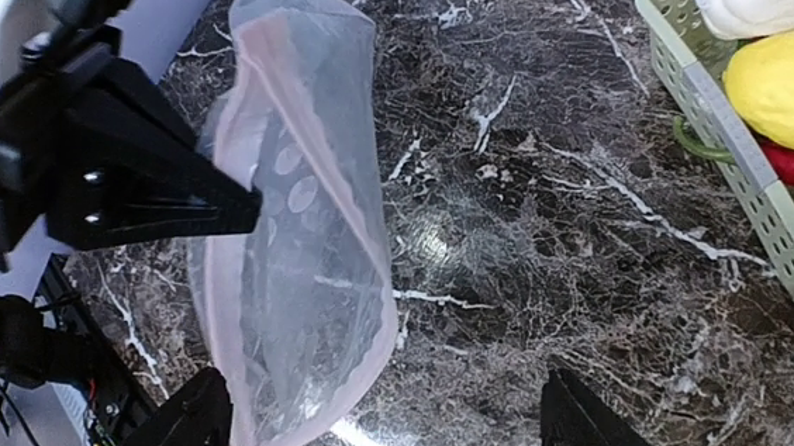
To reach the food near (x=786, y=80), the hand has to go right.
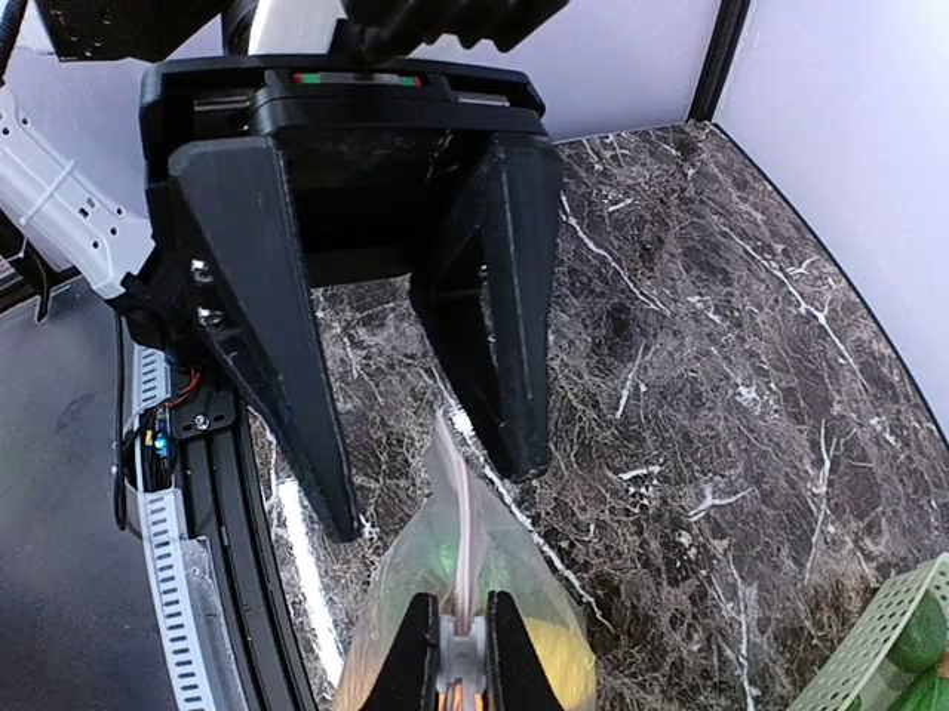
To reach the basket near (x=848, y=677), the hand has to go right.
